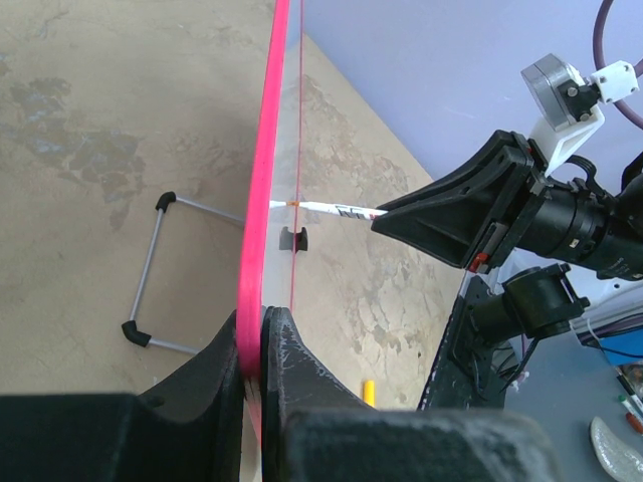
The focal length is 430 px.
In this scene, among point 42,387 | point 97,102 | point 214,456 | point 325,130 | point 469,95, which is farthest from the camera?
point 469,95

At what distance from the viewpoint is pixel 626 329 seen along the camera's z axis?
845 millimetres

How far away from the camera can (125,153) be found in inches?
16.43

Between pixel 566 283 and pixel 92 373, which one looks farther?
pixel 566 283

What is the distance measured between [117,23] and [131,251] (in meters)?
0.31

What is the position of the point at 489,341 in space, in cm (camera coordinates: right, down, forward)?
(24.2, 14.7, 64.4)

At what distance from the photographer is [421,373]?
55.1 centimetres

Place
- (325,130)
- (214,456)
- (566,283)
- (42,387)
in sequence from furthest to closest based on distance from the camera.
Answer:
(325,130)
(566,283)
(42,387)
(214,456)

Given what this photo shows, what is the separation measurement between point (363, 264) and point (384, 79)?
43.0 cm

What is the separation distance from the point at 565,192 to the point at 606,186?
0.53m

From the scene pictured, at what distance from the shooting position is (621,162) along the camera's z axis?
74.5 centimetres

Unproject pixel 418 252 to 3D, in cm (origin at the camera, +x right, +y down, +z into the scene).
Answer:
(14.8, 1.8, 68.4)

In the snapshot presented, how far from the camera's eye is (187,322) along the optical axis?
37.7 centimetres

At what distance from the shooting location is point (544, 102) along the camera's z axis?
30.1cm

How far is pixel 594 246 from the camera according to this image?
0.34 m

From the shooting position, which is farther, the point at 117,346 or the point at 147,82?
the point at 147,82

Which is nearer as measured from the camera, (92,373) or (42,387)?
(42,387)

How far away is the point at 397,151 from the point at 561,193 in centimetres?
49.1

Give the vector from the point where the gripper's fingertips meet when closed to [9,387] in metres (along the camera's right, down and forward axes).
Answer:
(-0.190, 0.072, 0.124)

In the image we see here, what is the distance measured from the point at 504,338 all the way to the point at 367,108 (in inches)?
18.03

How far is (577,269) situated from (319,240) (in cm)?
32.4

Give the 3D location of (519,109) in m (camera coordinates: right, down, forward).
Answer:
(0.338, -0.225, 0.767)

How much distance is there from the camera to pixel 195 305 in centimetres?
39.0

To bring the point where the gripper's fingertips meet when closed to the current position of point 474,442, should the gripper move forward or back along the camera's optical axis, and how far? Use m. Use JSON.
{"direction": "back", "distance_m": 0.110}

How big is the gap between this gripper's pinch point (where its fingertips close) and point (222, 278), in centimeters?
28.7

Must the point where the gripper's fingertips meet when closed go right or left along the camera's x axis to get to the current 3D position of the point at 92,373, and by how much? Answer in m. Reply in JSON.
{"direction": "left", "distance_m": 0.151}

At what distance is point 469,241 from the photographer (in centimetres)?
35.6
